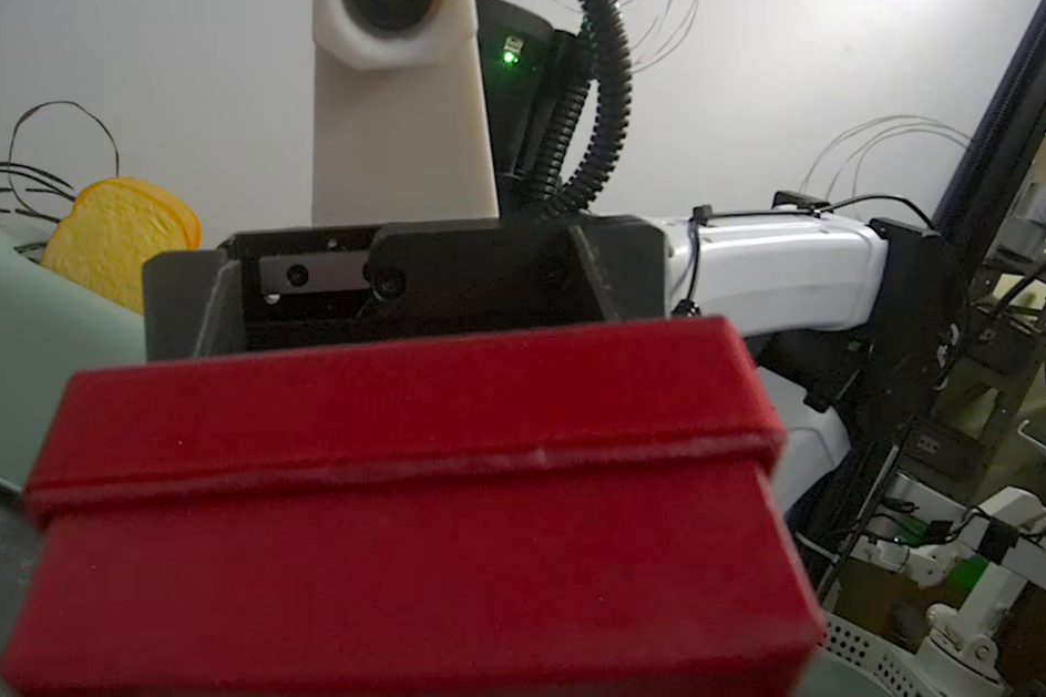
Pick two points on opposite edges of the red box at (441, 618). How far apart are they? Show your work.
Real size ~ 8.5 cm
Opposite edges: (4, 654), (808, 589)
Size in the image = sqrt((808 - 4)**2 + (654 - 589)**2) = 807 px
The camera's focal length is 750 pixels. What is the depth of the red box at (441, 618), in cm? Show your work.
Distance from the camera = focal length * real size / size in the image = 750 * 8.5 / 807 = 7.9 cm
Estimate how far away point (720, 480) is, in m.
0.086
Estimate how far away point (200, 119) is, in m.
0.746
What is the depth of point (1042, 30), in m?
0.682
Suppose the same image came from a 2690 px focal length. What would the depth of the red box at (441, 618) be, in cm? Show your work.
Distance from the camera = focal length * real size / size in the image = 2690 * 8.5 / 807 = 28.3 cm
